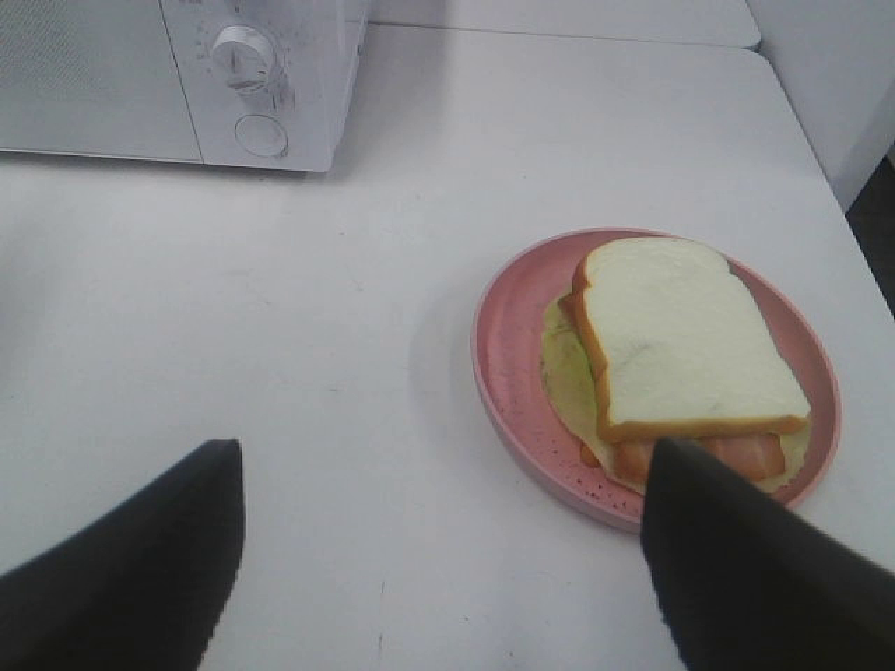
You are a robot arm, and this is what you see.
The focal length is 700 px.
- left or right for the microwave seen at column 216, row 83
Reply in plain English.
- To bring the tool in line with the microwave, nudge it left.
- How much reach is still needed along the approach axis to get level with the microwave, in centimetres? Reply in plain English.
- The remaining forward travel before the fingers are even with the microwave is 38 centimetres.
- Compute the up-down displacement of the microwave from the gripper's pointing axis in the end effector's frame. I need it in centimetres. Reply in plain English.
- Relative to where the jaws point in the wrist view, the microwave is 5 centimetres up.
